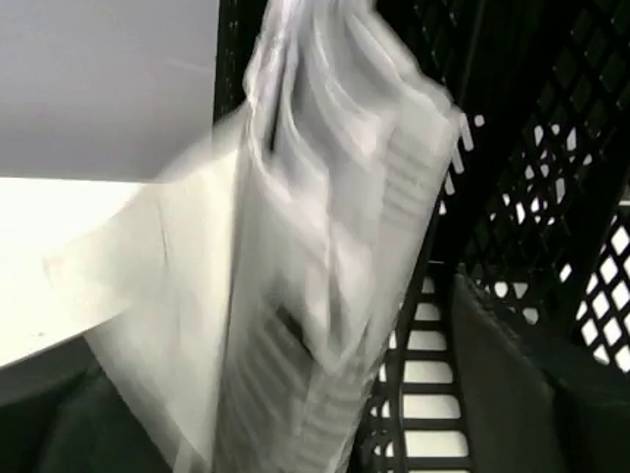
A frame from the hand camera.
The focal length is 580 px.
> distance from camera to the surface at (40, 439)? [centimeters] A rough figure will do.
7 cm
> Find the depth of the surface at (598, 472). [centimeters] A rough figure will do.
6 cm
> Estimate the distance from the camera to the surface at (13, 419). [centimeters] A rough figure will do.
7 cm
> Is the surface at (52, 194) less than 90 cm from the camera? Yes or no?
yes
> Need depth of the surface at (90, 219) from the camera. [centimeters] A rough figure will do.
42 cm
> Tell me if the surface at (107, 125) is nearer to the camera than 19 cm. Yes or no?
no
